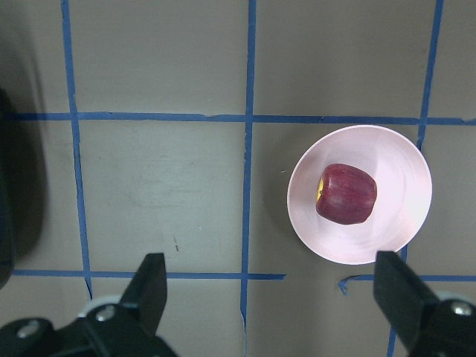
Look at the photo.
The bowl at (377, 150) lies to the gripper's right.
In the gripper's forward direction, the gap from the tips to the apple measures 26 cm.
The horizontal offset in the image from the tool tip to the apple is 11 cm to the right.
Measured along the approach axis, the fingertips are short of the bowl by 33 cm.
